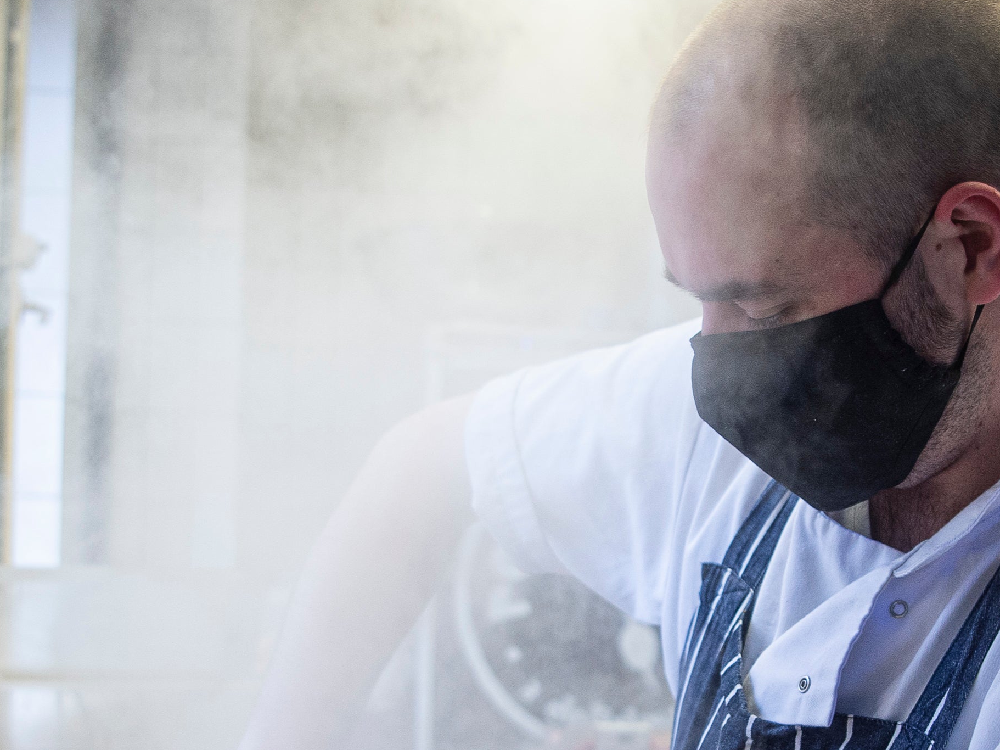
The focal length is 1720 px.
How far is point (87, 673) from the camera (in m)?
1.856
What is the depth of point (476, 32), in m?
2.357
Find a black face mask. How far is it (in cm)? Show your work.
Pixel: (827, 397)
Edges: (696, 406), (959, 382)
Apparent size = √((959 - 696)² + (406 - 382)²) = 264 px
Real size ≈ 15.8 cm
Depth = focal length · real size / apparent size = 1720 · 15.8 / 264 = 102.9 cm
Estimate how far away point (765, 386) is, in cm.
103.9
